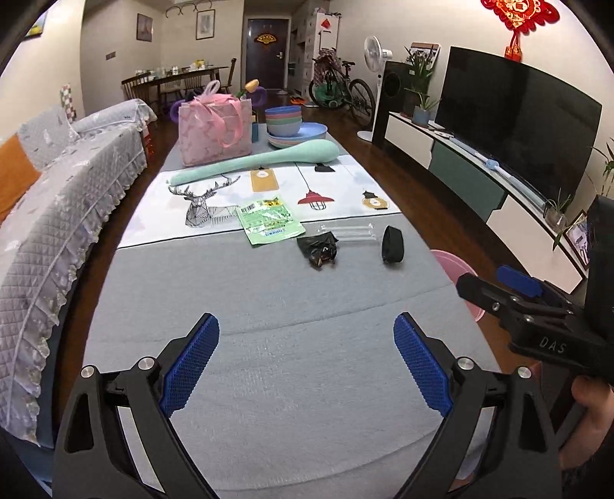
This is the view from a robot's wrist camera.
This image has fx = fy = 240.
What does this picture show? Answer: It shows a gripper held over a grey-covered table with assorted household items in a living room.
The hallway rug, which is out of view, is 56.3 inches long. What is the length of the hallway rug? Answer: 56.3 inches
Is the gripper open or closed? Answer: It is open.
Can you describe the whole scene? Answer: A living room is seen from behind a black gripper with blue pads, which reaches over a long table with a grey cover. On the table are a pink box with a ribbon, stacked bowls, a pale green long object, a green packet and a few small dark items. A covered sofa is on the left, a large television on a low cabinet is on the right, and a bicycle stands in the background.
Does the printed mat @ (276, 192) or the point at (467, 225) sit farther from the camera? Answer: The point at (467, 225), by depth.
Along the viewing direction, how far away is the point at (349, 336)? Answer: It's 27.8cm away.
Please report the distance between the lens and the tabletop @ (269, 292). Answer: That's 31.8cm.
